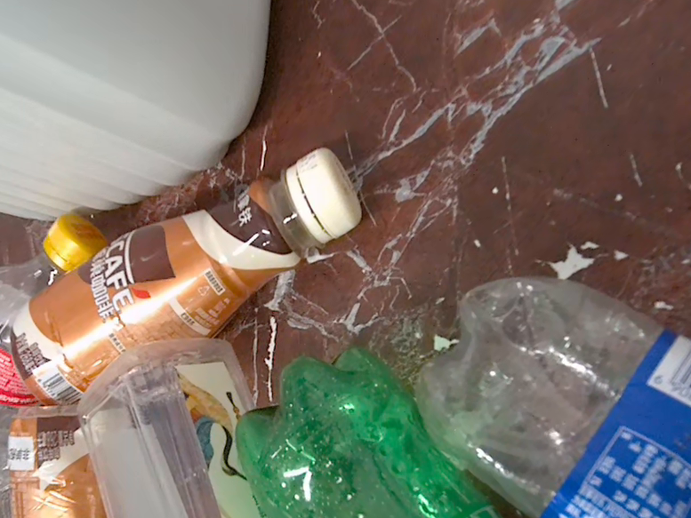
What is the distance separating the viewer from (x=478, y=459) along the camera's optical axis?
6.30 inches

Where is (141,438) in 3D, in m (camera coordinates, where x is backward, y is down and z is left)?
(-0.205, 0.061, 0.074)

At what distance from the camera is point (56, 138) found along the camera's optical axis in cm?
23.3

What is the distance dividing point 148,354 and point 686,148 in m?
0.190

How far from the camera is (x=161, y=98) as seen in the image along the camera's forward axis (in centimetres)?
23.7

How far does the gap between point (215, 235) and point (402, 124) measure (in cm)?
8.7

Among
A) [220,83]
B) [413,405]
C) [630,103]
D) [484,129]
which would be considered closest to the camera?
[413,405]

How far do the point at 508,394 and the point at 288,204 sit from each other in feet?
0.365

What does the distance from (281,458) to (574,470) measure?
0.269 feet

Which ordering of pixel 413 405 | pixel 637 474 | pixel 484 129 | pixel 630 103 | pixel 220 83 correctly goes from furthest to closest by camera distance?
pixel 220 83 → pixel 484 129 → pixel 630 103 → pixel 413 405 → pixel 637 474

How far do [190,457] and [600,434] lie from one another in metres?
0.131

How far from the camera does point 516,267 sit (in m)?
0.220

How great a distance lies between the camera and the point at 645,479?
0.466 feet

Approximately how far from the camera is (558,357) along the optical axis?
0.164 m

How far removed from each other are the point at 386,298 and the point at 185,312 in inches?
3.21

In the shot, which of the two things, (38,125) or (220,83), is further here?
(220,83)

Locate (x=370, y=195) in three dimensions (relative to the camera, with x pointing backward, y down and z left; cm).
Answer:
(-25.7, -2.3, -0.9)

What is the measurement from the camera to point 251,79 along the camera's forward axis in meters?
0.275

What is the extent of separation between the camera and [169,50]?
234 mm

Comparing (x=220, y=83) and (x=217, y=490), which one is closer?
(x=217, y=490)

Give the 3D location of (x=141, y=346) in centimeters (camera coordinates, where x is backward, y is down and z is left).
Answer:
(-22.0, 3.2, 7.8)

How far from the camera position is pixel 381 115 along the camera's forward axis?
0.863ft

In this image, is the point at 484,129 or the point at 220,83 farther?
the point at 220,83
